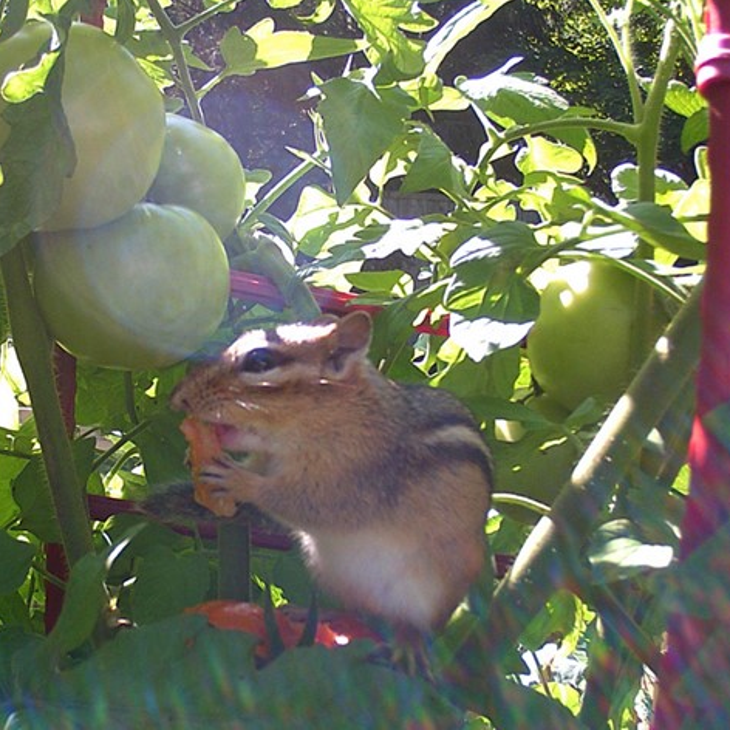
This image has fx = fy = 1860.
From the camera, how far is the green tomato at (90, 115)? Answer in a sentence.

It's about 0.587 m away.

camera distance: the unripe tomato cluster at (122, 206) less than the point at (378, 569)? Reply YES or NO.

YES

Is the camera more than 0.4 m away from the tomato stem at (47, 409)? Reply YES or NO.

YES

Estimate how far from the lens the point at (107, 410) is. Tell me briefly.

Roughly 0.799 m.

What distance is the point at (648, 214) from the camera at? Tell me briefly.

Estimated at 0.650 m.

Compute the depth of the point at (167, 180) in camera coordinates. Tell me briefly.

Approximately 0.663 m.

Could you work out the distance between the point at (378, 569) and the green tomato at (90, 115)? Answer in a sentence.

I get 0.232 m.

